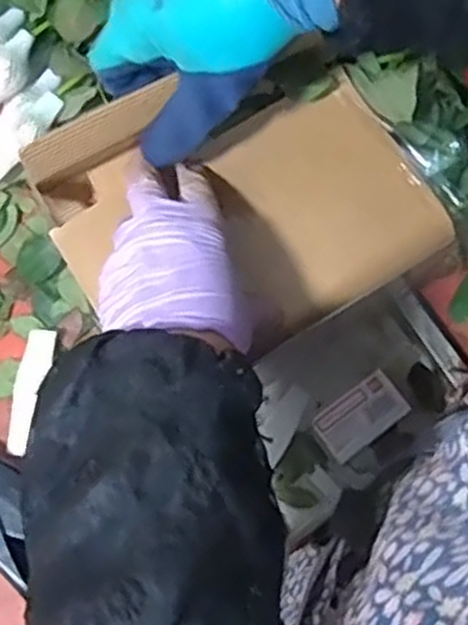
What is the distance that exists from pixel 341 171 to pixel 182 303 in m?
0.164

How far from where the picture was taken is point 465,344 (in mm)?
600

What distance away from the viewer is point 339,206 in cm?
46.1

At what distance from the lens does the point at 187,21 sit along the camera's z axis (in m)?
0.367

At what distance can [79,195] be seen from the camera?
0.475 metres

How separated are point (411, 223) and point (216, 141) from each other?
0.422 ft

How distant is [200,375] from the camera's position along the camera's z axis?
309mm

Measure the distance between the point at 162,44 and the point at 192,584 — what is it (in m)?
0.249

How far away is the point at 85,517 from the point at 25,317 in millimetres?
317

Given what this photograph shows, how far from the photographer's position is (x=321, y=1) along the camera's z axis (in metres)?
0.344

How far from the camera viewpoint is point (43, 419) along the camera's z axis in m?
0.316

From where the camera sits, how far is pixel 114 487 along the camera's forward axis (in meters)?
0.292

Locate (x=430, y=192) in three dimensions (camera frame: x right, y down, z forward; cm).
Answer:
(11.9, -7.4, 46.3)

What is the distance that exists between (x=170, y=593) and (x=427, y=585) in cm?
9.7

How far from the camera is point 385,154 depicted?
46.5 centimetres

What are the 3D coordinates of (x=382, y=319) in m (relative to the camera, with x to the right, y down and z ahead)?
(0.115, 0.004, 0.601)

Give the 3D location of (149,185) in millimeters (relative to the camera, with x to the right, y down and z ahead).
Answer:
(-46, -70, 416)
